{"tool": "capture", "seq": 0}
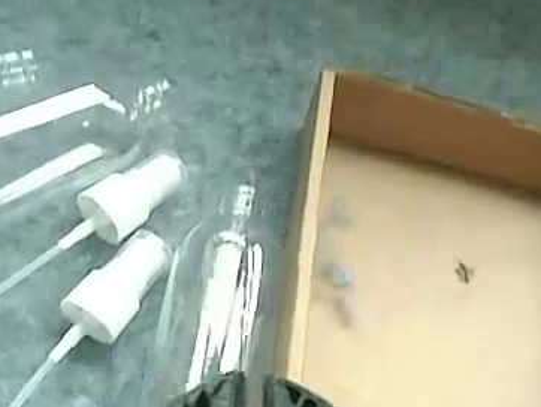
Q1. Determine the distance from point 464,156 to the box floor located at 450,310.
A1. Approx. 75 millimeters

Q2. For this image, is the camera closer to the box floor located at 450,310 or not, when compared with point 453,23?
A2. Yes

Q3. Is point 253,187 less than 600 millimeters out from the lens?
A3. Yes

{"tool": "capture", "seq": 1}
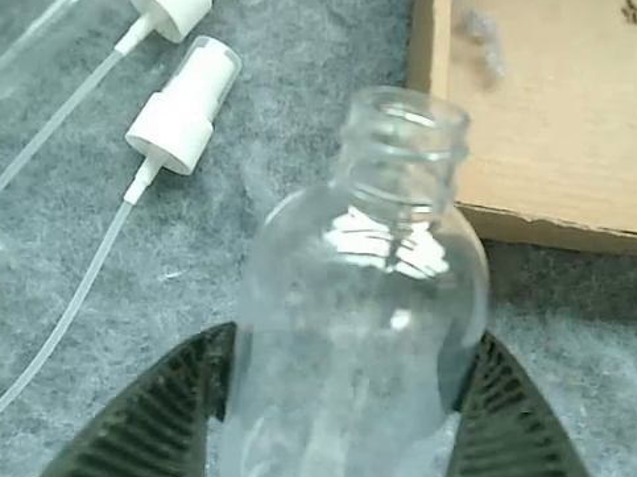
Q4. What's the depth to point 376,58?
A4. Approx. 210 millimeters

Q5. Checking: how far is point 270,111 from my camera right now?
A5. Approx. 203 millimeters

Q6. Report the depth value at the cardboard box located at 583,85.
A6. Approx. 213 millimeters

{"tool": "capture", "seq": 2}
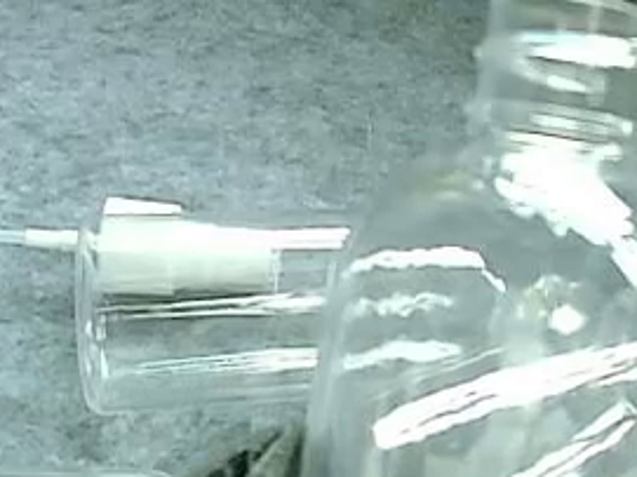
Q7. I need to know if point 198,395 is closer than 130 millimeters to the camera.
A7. No

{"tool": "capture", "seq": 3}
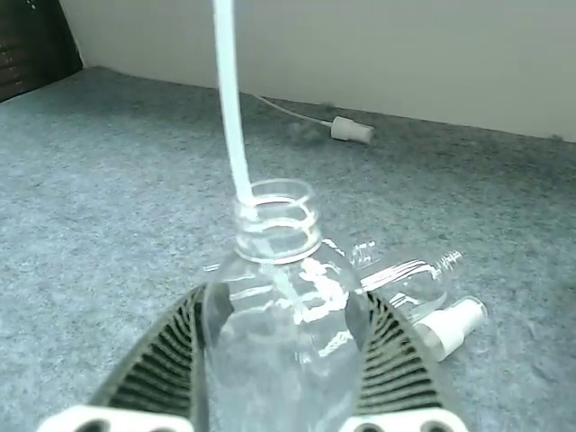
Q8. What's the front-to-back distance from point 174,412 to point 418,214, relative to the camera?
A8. Approx. 242 millimeters

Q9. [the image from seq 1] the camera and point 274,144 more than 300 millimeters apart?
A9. No

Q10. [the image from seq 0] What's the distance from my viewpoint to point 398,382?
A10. Approx. 256 millimeters

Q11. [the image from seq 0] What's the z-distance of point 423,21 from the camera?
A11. Approx. 359 millimeters

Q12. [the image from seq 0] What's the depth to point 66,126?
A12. Approx. 282 millimeters

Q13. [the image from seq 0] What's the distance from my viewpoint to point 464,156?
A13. Approx. 309 millimeters

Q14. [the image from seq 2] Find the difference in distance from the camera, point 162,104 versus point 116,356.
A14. Approx. 71 millimeters

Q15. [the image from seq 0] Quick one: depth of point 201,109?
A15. Approx. 300 millimeters

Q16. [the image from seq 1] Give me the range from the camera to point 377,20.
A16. Approx. 213 millimeters

